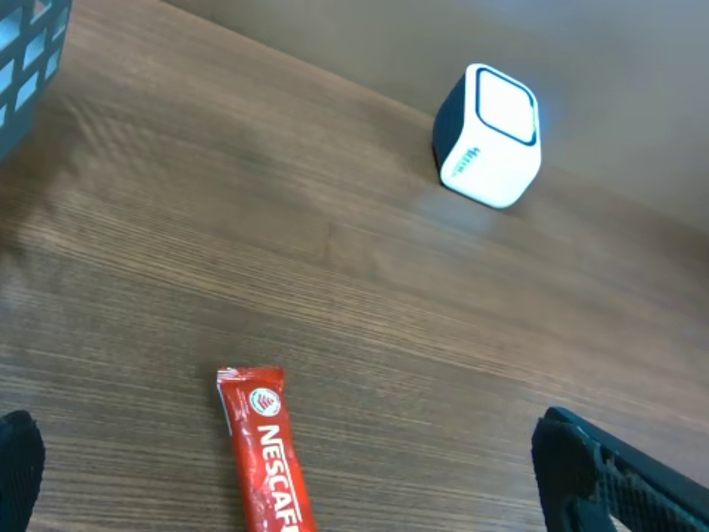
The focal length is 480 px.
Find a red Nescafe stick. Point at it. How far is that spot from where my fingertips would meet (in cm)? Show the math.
Where the fingertips would meet: pixel (285, 436), depth ≈ 9.5 cm
Red Nescafe stick: pixel (278, 509), depth ≈ 18.8 cm
Forward = object depth - fingertip depth = 18.8 - 9.5 = 9.3 cm
Right of the fingertips ≈ -0.4 cm
Down from the fingertips ≈ 6.2 cm
Distance = √(forward² + right² + down²) = √(9.3² + (-0.4)² + 6.2²) = 11.2 cm
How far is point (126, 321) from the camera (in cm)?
23.2
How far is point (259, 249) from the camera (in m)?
0.305
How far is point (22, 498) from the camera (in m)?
0.086
